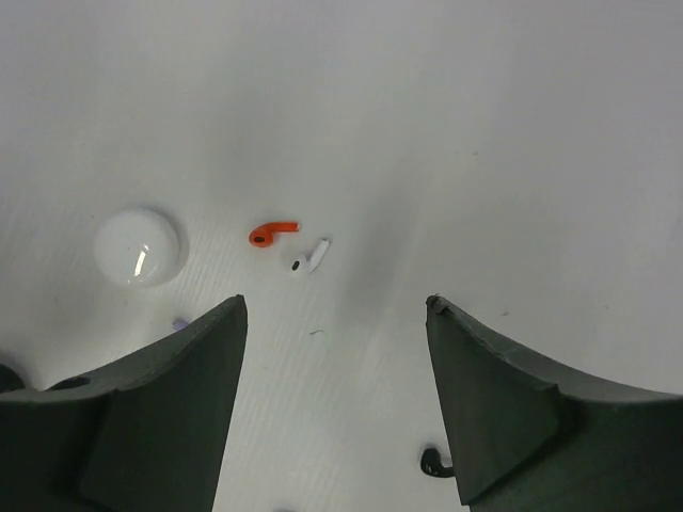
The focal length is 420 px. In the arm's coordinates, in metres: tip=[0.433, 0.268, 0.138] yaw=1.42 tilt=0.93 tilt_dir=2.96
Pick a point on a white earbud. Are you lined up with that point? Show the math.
White earbud: at (304, 264)
Going straight down, the gripper lands at: (328, 290)
Offset right in the image: about -0.015 m
Offset up in the image: about 0.017 m
Image right, in the arm's axes = (cos(yaw), sin(yaw)) = (cos(1.42), sin(1.42)) = (0.150, 0.989)
Image up, in the arm's axes = (-sin(yaw), cos(yaw)) = (-0.989, 0.150)
Move = offset right * image right + offset up * image up = -0.015 * (0.150, 0.989) + 0.017 * (-0.989, 0.150) = (-0.019, -0.012) m
New position = tip + move = (0.433, 0.268) + (-0.019, -0.012) = (0.414, 0.256) m
Length of the move = sqrt((-0.019)^2 + (-0.012)^2) = 0.022 m
Lined up (within 0.02 m)? 0.022 >= 0.02, so no
